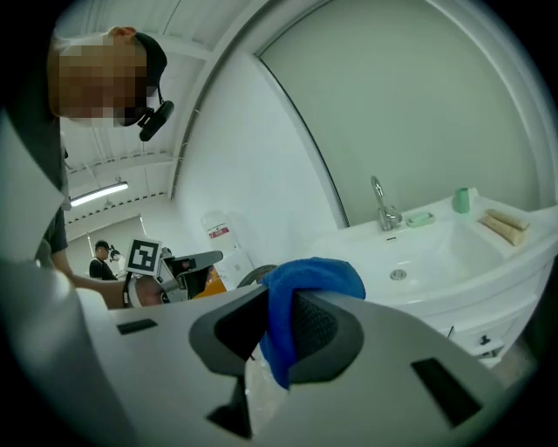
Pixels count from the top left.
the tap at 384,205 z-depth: 20 inches
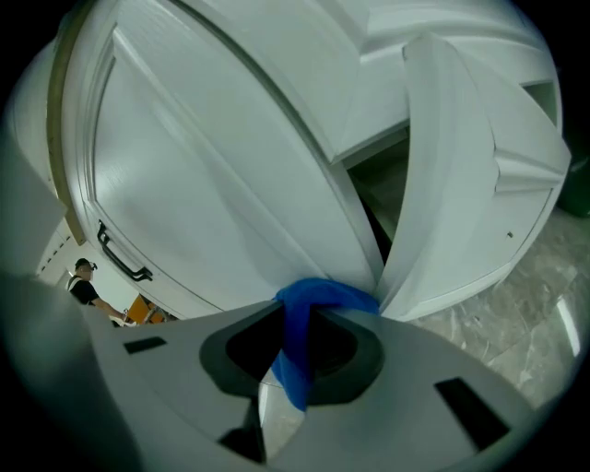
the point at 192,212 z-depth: 3 inches
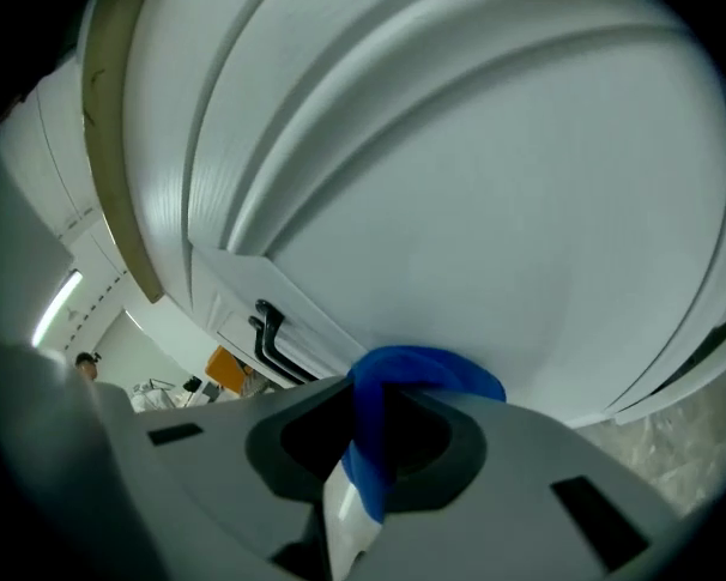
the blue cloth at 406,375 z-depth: 4 inches
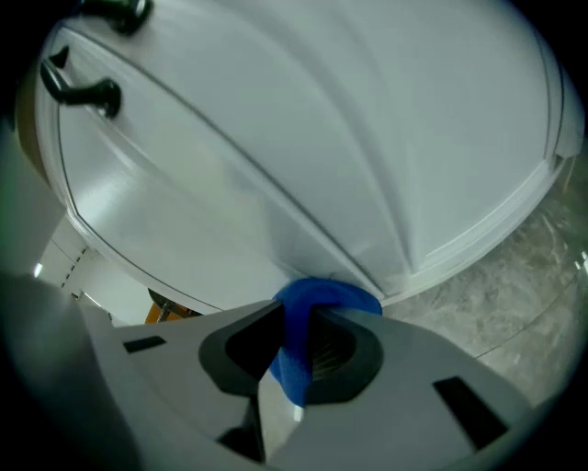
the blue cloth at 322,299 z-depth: 4 inches
